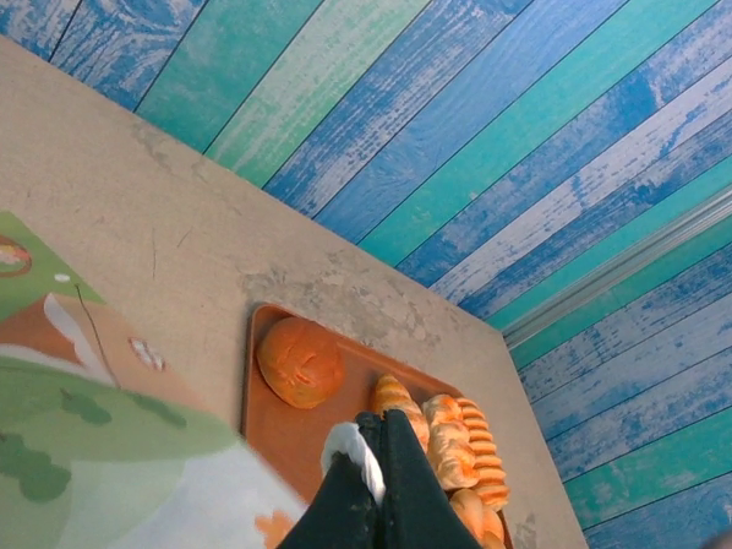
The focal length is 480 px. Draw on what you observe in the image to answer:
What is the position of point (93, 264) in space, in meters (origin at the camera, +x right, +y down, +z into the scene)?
(-0.231, -0.009, 0.408)

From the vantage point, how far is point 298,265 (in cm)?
62.5

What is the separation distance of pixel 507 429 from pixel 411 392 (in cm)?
24.2

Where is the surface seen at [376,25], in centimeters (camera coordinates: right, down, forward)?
(1.3, -29.7, 56.3)

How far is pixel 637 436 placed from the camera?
0.802 metres

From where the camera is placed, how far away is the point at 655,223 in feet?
2.905

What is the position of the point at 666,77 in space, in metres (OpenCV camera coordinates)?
(0.434, -0.283, 0.670)

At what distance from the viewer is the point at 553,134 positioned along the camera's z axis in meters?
0.714

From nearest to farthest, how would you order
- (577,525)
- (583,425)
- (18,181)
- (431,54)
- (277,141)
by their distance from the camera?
(18,181) → (431,54) → (277,141) → (577,525) → (583,425)

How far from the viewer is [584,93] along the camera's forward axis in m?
0.672

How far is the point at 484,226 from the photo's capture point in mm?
827

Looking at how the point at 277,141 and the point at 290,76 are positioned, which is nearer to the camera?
the point at 290,76

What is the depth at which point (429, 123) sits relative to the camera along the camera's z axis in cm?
66.8

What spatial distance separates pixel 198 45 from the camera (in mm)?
547

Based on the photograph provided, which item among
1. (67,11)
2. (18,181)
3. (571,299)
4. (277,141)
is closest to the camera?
(18,181)

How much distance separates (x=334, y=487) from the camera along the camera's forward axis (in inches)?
2.57

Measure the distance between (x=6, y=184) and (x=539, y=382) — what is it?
0.923 metres

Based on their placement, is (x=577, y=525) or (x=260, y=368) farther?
(x=577, y=525)

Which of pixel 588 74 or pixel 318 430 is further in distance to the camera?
pixel 588 74

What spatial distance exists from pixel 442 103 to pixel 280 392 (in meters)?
0.439

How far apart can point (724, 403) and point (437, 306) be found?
0.474m

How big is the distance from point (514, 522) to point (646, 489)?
28.9 cm

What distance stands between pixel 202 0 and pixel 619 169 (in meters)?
0.667
